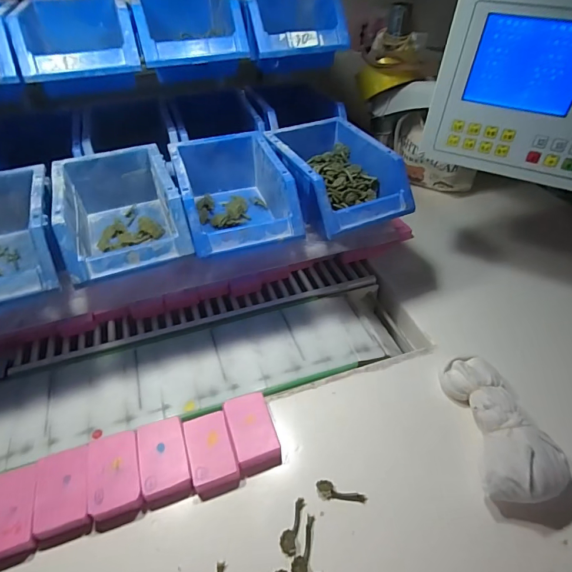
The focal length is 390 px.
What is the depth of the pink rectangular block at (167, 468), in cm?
38.4
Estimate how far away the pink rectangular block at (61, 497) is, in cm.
36.3
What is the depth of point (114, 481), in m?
0.364
